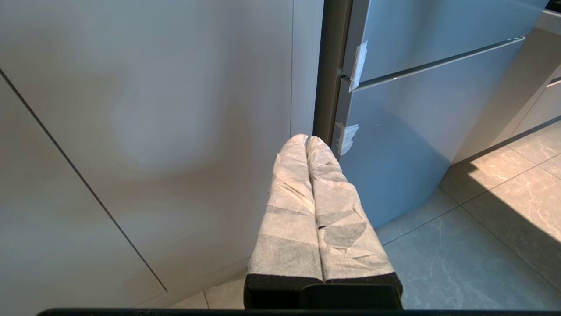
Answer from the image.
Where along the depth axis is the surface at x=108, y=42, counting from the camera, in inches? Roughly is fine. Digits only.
17
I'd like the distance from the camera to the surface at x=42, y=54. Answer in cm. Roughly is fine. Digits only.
41
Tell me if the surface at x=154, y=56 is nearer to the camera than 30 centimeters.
No
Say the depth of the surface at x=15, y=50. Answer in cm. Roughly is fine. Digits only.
39
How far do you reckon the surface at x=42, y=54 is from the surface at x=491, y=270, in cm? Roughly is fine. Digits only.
155
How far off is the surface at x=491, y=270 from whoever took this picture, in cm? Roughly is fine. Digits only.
116
